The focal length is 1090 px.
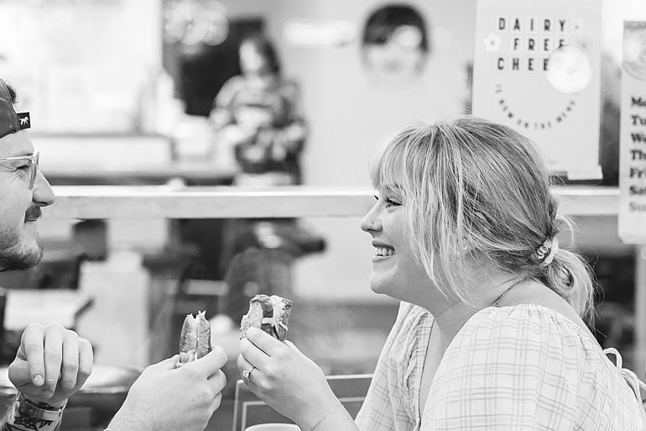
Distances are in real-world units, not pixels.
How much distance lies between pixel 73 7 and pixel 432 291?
677 centimetres

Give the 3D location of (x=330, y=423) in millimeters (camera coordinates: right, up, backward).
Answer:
(10, -305, -1591)

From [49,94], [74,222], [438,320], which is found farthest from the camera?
[49,94]

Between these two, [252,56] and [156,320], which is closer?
[156,320]

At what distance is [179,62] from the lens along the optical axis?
852 centimetres

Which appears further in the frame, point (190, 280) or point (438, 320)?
point (190, 280)

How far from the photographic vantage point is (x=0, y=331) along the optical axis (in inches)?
103

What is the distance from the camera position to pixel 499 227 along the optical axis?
1735 mm

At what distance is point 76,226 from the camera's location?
119 inches

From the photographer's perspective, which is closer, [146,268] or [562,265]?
[562,265]

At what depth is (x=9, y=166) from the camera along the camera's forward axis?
1.57 meters

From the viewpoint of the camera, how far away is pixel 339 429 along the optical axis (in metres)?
1.59

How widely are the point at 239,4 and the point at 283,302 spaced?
7288mm

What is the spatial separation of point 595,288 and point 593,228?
556 mm

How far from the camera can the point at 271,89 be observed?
859 centimetres

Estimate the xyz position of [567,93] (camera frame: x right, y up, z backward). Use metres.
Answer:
(0.57, 0.28, -2.59)

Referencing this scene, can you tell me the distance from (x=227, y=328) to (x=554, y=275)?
1.44 metres

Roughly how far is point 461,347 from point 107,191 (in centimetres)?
107

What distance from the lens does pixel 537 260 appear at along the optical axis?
1778 mm

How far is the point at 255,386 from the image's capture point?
5.43ft

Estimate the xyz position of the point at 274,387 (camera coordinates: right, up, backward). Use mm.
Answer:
(-72, -256, -1610)

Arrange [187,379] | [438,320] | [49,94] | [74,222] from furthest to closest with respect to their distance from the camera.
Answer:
[49,94], [74,222], [438,320], [187,379]

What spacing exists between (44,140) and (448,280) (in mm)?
5132
